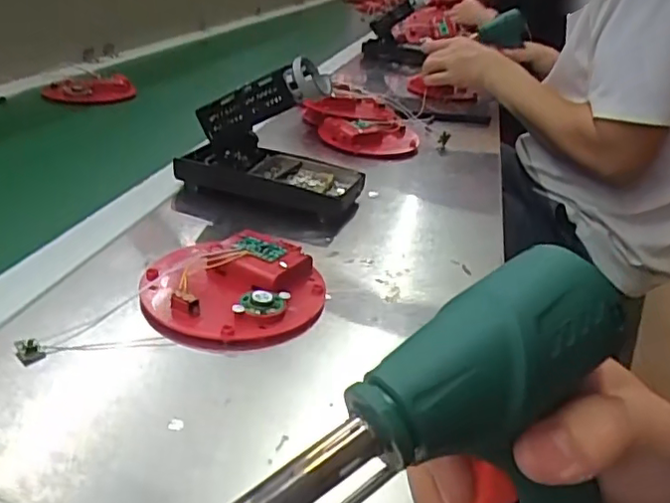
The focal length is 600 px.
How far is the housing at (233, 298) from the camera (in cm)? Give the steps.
Opposite edges: (146, 320), (319, 272)
Actual size ≈ 11.9 cm
Size in pixels = √((319 - 146)² + (320 - 272)²) = 180 px
Depth = focal length × actual size / size in pixels = 600 × 11.9 / 180 = 39.7 cm
